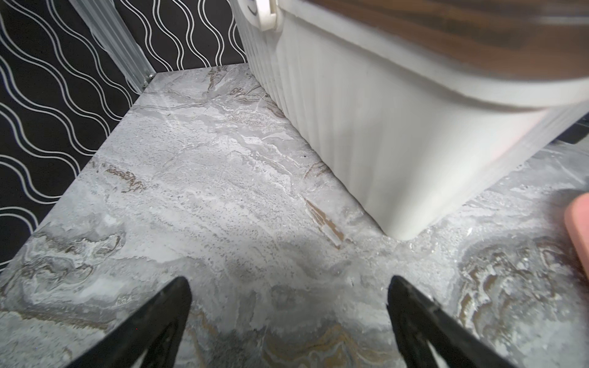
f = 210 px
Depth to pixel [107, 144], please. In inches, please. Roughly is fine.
Roughly 11 in
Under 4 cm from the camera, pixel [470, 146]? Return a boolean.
False
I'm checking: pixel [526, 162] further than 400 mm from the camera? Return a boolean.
False
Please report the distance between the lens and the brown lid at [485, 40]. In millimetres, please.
Roughly 53 mm
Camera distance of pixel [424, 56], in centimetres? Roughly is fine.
Roughly 6 cm
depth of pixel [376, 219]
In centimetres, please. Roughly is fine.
Roughly 16 cm
